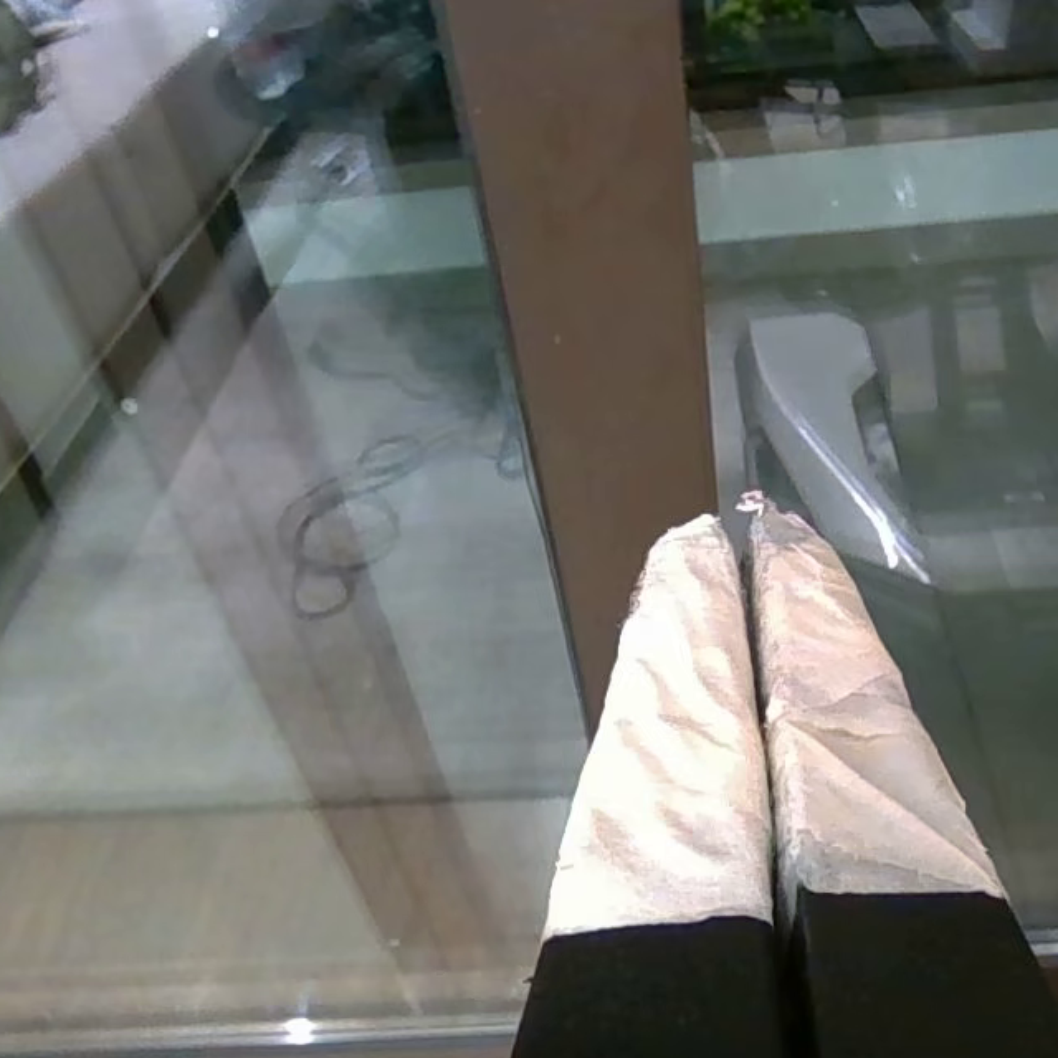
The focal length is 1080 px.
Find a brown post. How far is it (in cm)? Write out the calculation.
Location: (590, 300)
Opposite edges: (511, 364), (705, 325)
Span in pixels = √((705 − 511)² + (364 − 325)²) = 198 px
Physical span ≈ 8.7 cm
Depth = focal length × physical span ÷ span in pixels = 1080 × 8.7 ÷ 198 = 47.5 cm
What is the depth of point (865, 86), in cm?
43.3
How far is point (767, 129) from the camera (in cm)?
44.3
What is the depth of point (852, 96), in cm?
43.6
